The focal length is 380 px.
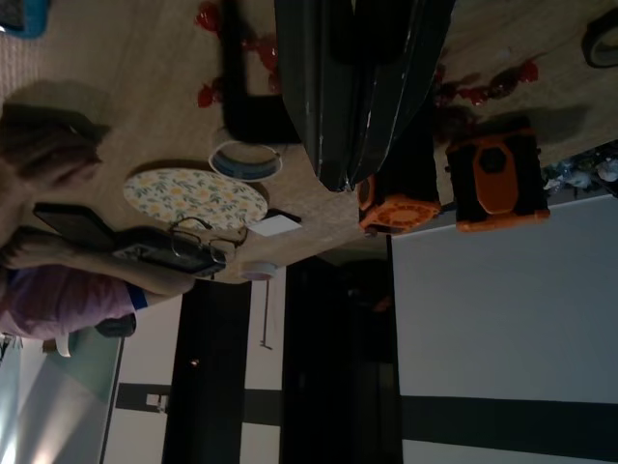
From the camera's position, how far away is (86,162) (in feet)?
1.210

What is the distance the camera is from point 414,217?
0.369 metres

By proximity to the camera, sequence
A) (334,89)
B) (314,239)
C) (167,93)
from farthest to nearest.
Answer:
1. (314,239)
2. (167,93)
3. (334,89)

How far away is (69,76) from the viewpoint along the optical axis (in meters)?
0.313

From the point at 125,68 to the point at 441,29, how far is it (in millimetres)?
313

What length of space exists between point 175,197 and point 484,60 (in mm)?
390

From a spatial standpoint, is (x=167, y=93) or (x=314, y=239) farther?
(x=314, y=239)

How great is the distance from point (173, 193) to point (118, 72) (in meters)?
0.209

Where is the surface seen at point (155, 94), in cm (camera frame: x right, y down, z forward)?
(-13.6, -12.2, 33.4)

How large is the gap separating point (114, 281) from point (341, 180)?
0.780 m

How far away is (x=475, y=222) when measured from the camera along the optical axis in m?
0.362

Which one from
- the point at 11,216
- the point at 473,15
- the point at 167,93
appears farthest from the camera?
the point at 11,216

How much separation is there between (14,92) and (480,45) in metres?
0.383

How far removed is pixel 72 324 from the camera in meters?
0.740

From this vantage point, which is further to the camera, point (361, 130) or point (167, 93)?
point (167, 93)

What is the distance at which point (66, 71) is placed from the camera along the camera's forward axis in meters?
0.307

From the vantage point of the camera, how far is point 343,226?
62.6 cm

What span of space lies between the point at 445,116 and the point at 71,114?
347 mm

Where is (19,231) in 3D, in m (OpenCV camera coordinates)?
(-0.470, -0.005, 0.612)

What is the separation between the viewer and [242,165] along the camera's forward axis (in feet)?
1.440

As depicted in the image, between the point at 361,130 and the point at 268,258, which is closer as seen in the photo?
the point at 361,130

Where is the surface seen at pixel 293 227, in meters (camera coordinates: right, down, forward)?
(-0.029, -0.012, 0.615)

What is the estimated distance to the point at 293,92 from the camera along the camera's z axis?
0.251ft
